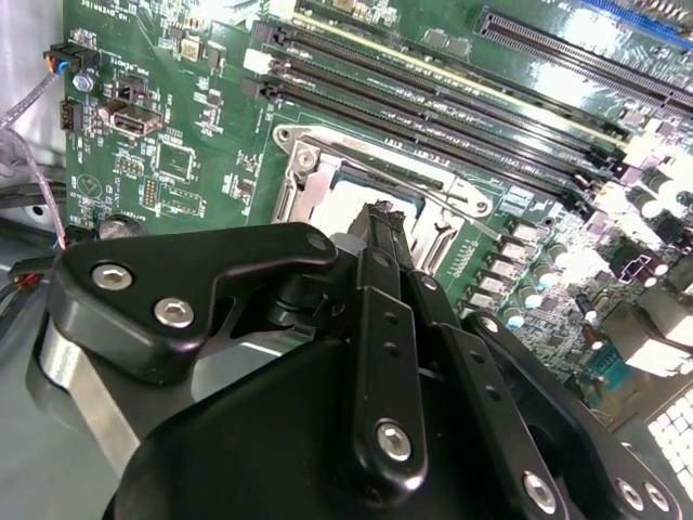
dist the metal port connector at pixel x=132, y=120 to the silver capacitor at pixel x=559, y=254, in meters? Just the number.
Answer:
0.20
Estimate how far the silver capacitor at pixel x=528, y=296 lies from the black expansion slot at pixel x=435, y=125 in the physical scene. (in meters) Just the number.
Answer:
0.10
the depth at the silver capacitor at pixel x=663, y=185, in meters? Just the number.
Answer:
0.18
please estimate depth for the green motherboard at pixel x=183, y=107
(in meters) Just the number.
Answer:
0.18
